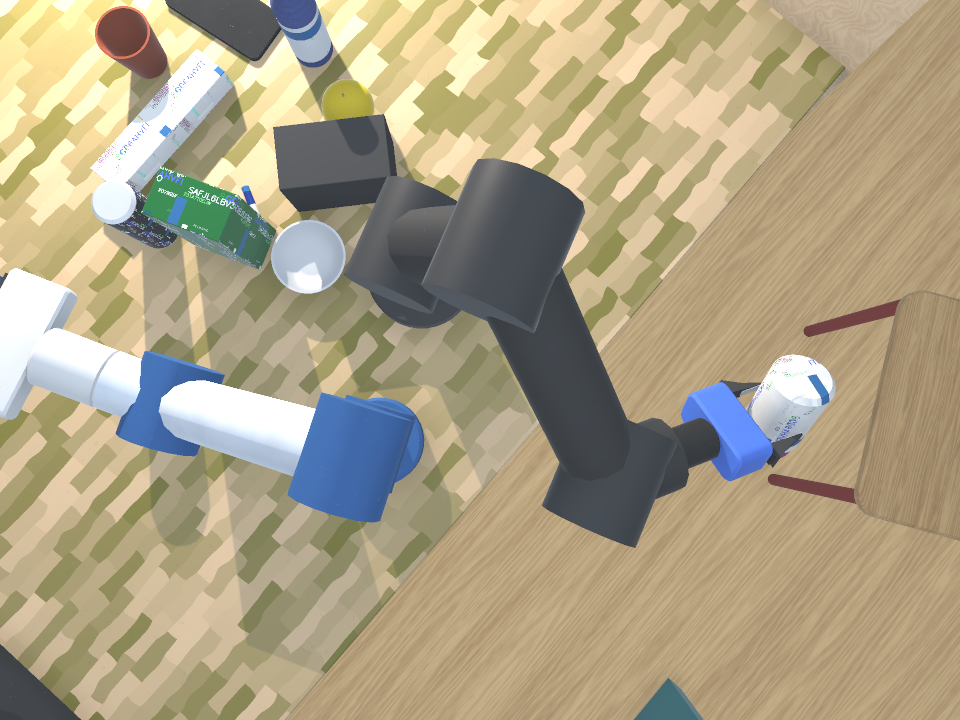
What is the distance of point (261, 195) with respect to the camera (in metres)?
1.015

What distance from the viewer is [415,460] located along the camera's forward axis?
95.2 centimetres

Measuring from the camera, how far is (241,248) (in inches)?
36.10

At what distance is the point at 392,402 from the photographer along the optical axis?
37.71 inches

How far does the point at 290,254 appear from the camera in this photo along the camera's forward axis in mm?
1002

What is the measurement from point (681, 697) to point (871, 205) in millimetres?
1286

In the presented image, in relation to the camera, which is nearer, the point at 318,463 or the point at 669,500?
the point at 318,463

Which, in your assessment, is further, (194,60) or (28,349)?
(194,60)

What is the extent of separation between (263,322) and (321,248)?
12.6 cm

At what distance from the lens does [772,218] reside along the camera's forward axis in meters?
1.894

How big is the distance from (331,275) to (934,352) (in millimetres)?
1130

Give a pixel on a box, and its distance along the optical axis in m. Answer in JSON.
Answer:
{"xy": [164, 122], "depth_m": 0.982}

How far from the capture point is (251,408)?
71.1cm

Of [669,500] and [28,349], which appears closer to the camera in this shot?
[28,349]

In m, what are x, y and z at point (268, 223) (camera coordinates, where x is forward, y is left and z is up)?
(0.973, 0.275, 0.177)

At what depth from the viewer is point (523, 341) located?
656 mm

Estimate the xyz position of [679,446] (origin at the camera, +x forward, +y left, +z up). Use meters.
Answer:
(0.770, -0.205, -0.089)

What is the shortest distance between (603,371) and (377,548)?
0.438m
